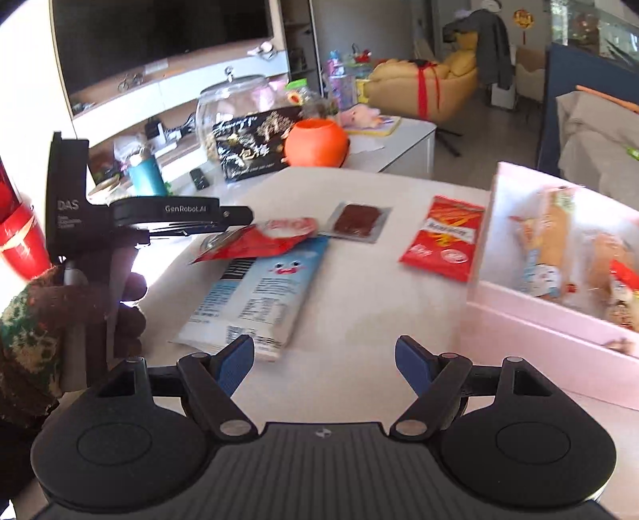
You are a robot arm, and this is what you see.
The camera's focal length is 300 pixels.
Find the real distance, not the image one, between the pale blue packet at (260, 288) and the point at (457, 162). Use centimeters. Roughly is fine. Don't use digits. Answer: One hundred eighty-four centimetres
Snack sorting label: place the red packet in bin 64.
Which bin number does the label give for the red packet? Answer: The label says bin 64.
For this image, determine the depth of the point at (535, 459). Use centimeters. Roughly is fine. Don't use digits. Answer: Four centimetres
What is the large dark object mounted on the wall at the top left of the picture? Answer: It is a flat-screen television.
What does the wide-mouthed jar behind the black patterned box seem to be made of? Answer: Clear glass or plastic
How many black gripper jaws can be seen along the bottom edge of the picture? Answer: There are two gripper jaws.
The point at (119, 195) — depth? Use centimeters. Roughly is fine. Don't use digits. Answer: Fifty-five centimetres
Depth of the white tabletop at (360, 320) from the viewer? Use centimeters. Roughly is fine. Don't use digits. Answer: Twenty-two centimetres
